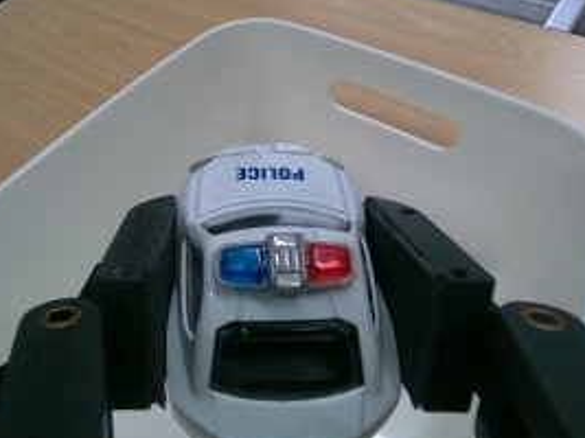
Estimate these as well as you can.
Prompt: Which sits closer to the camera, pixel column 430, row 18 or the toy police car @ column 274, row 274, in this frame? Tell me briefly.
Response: Closer: the toy police car @ column 274, row 274

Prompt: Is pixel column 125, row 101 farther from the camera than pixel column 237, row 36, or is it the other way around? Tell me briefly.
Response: The farther one is pixel column 237, row 36.

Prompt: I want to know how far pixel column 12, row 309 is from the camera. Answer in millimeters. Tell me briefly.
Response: 209 mm from the camera.

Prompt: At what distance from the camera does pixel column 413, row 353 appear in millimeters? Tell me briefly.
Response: Maybe 82 mm.

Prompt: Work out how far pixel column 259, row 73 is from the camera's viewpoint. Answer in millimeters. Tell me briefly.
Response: I'd estimate 275 mm.

